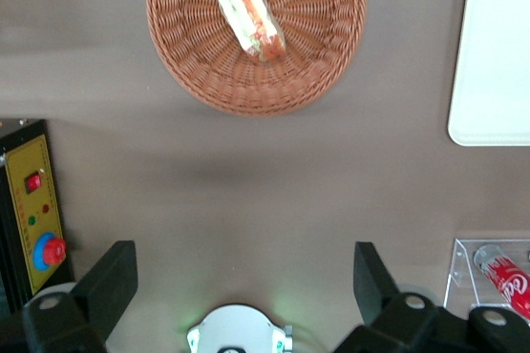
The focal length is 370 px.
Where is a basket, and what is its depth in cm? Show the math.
Pixel: (187, 56)
Edges: (146, 5), (365, 5)
Apparent size = 365 - 146 = 219 px
Real size ≈ 29.4 cm
Distance = focal length × real size / apparent size = 370 × 29.4 / 219 = 49.7 cm
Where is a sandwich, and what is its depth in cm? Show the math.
Pixel: (245, 8)
Edges: (227, 21), (265, 0)
Apparent size = √((265 - 227)² + (21 - 0)²) = 43 px
Real size ≈ 5.3 cm
Distance = focal length × real size / apparent size = 370 × 5.3 / 43 = 45.6 cm
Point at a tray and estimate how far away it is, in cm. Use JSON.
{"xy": [521, 56], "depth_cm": 56.9}
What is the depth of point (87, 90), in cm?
58.3
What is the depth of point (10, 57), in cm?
56.7
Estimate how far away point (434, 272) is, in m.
0.69
